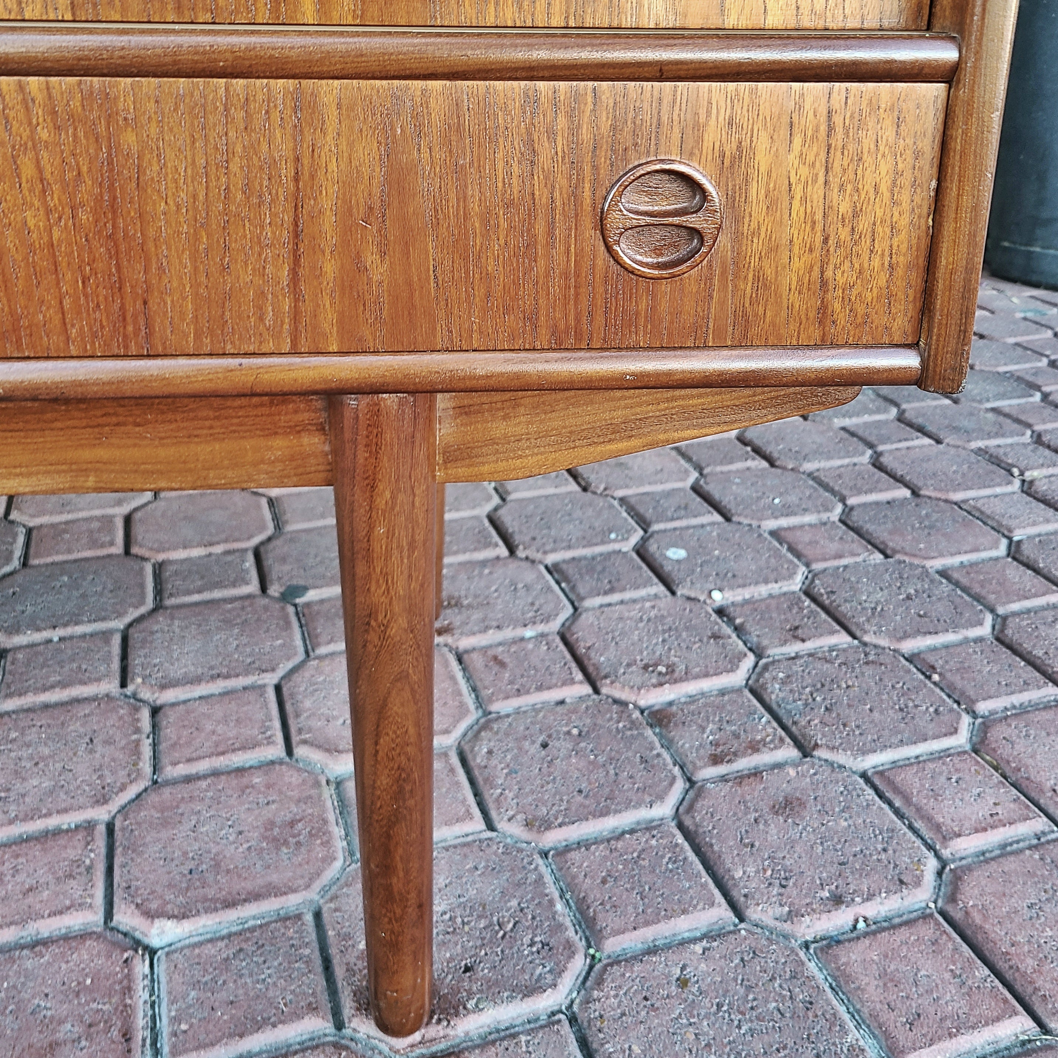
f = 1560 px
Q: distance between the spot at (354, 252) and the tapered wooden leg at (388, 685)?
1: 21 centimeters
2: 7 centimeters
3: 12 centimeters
1
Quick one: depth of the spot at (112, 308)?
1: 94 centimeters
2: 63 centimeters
2
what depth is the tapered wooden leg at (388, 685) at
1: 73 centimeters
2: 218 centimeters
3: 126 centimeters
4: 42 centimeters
1
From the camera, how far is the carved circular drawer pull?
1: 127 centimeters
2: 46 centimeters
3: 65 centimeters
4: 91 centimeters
3
